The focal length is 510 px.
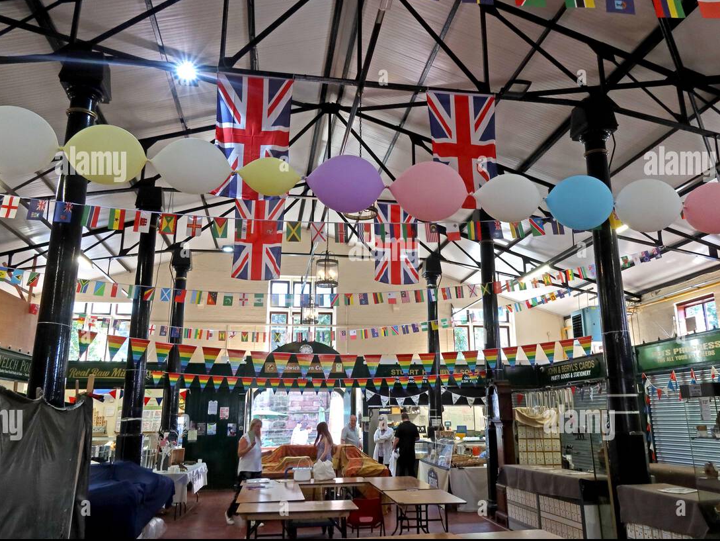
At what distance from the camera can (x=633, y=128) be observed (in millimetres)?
8866

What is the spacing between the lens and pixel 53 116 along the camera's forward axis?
857cm

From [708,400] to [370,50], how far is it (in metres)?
5.56

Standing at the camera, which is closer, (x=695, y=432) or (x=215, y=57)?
(x=695, y=432)

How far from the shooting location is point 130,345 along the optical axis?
942cm

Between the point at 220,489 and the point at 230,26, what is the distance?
36.7 feet

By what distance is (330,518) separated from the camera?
6.18 metres

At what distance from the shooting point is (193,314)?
18.4 metres

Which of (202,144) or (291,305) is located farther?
(291,305)

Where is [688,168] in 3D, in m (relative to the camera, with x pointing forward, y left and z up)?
(6.71, -4.44, 1.37)

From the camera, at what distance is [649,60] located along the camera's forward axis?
715cm

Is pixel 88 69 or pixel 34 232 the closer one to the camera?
pixel 88 69

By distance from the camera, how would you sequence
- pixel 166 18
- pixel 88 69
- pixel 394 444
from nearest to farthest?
pixel 88 69 → pixel 166 18 → pixel 394 444

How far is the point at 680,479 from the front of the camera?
5.73 meters

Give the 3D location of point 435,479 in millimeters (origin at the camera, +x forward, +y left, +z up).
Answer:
(10330, -1554, -4287)

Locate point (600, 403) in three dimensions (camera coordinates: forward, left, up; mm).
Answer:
(9077, -4392, -2434)

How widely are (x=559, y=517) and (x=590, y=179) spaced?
4514 mm

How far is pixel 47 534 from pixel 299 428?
13106 mm

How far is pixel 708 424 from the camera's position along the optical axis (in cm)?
460

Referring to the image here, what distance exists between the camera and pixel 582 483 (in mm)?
5847

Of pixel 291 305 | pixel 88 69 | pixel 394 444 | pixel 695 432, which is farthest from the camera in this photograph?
pixel 291 305

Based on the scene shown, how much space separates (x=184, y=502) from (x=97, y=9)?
871 cm

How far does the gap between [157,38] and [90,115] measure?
2136 millimetres
